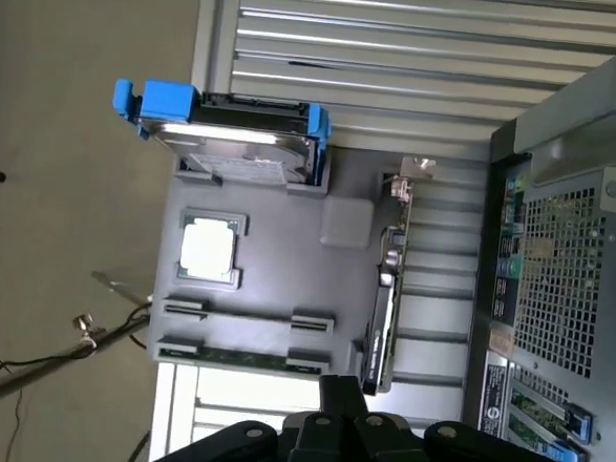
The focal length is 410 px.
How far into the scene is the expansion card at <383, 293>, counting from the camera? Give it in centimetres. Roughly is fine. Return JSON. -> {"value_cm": 29}
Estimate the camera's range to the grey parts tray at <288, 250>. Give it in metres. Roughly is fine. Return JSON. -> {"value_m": 0.36}
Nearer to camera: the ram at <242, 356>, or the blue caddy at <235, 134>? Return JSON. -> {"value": "blue caddy"}
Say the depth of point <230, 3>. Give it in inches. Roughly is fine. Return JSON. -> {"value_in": 15}
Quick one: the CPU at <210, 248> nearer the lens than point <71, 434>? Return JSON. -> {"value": true}
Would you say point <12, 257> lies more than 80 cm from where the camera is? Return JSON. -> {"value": true}
